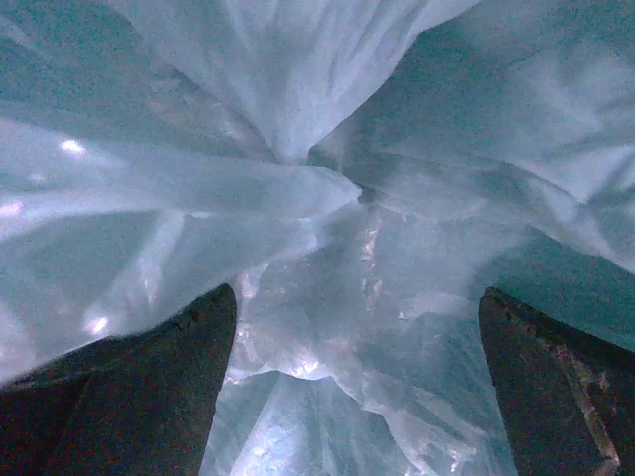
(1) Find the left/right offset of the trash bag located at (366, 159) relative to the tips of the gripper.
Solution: 3 millimetres right.
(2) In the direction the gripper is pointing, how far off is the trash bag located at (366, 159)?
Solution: 11 millimetres.
